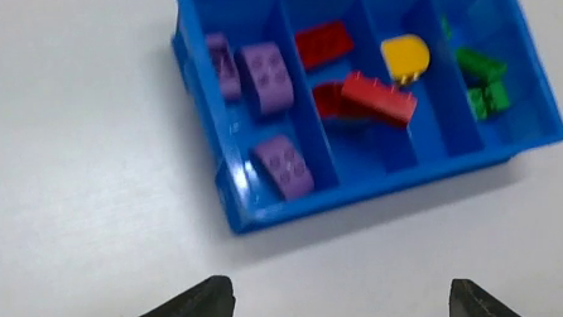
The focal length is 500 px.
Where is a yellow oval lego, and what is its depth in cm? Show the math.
Pixel: (407, 54)
Endpoints: (400, 37), (415, 78)
Size in the image = √((415 − 400)² + (78 − 37)²) = 44 px
Real size ≈ 4.4 cm
Distance from the camera = focal length × real size ÷ size in the image = 500 × 4.4 ÷ 44 = 50.0 cm
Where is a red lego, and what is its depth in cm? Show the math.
Pixel: (328, 42)
Endpoints: (316, 26), (330, 59)
Size in the image = √((330 − 316)² + (59 − 26)²) = 36 px
Real size ≈ 3.3 cm
Distance from the camera = focal length × real size ÷ size in the image = 500 × 3.3 ÷ 36 = 45.8 cm
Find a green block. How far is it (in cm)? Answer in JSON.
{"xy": [476, 96], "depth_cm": 52.9}
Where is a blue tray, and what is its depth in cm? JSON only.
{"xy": [255, 6], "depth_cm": 42.2}
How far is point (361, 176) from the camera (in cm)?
48.9
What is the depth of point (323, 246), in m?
0.465
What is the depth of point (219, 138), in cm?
35.9
